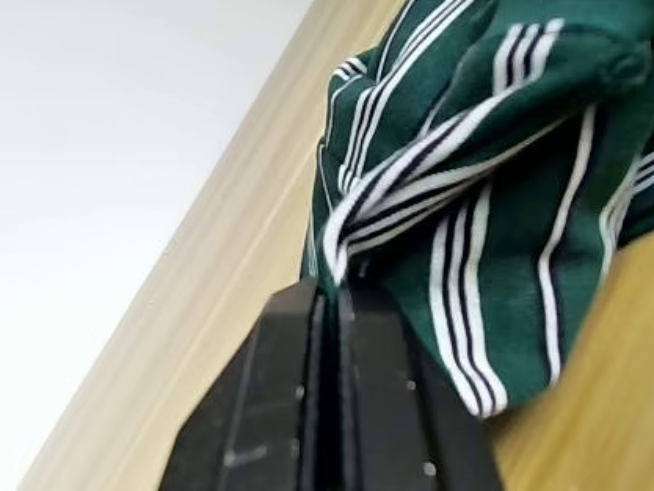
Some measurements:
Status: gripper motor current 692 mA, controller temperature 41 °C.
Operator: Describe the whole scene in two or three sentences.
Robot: A black gripper reaches in from the bottom of the view and pinches a crumpled dark green fabric with white and black stripes. The fabric lies bunched up on a light wood-toned surface. A plain white area fills the upper left.
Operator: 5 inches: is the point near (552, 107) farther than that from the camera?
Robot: Nope.
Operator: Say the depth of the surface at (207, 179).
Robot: 25.6 inches.
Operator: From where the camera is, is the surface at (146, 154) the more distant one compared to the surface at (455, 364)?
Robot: Yep.
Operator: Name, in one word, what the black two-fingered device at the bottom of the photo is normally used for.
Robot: Gripping
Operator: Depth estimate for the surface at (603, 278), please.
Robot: 4.0 inches.
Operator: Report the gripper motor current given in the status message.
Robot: The gripper motor current is 692 mA.
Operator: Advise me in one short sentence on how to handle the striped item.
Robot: Keep a firm pinch on the fold and lift slowly so the fabric doesn't slip or snag.
